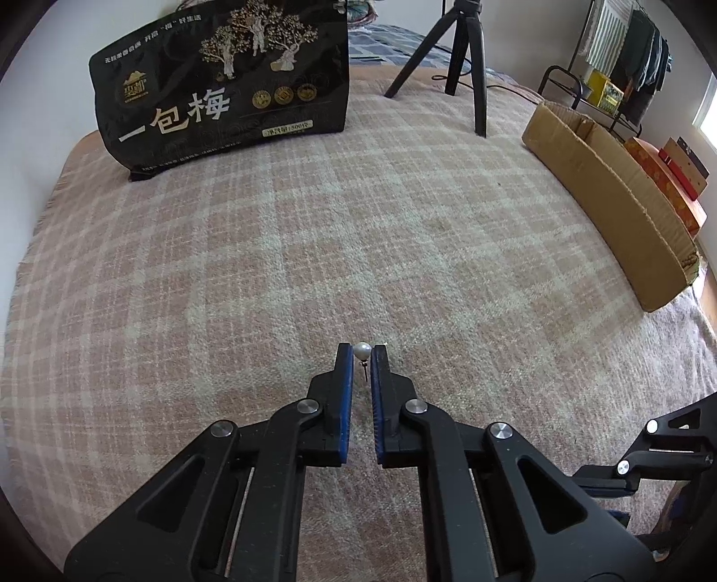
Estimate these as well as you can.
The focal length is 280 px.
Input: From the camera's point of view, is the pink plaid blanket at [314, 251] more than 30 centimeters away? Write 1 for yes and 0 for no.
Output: 0
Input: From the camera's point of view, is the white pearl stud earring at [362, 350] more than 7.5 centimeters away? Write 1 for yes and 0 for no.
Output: 1
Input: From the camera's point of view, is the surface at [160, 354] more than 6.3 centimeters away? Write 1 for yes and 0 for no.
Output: 1
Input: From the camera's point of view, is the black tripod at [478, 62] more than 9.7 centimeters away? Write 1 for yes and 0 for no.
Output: 1
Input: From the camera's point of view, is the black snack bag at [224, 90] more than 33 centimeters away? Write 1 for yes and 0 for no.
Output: 0
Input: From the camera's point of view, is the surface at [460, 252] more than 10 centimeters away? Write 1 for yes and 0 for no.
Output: 1
